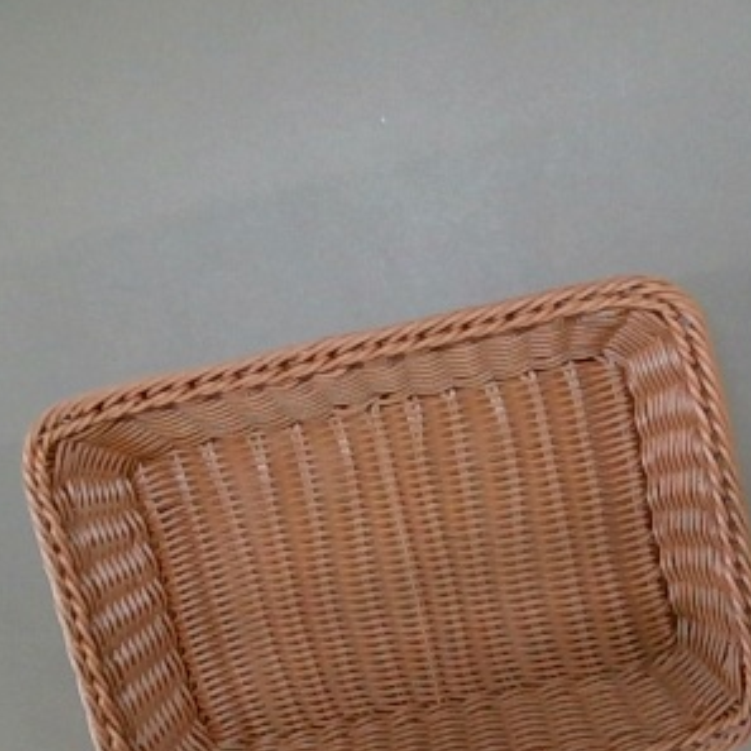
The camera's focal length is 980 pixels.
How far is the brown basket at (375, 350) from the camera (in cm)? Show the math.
Actual size ≈ 34.1 cm
Edge pixels: (67, 646), (741, 499)
Size in the image = √((741 − 67)² + (646 − 499)²) = 690 px
Distance = focal length × actual size / size in the image = 980 × 34.1 / 690 = 48.4 cm
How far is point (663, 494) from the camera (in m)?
0.522
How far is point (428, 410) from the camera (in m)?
0.530
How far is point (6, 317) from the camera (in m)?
0.537
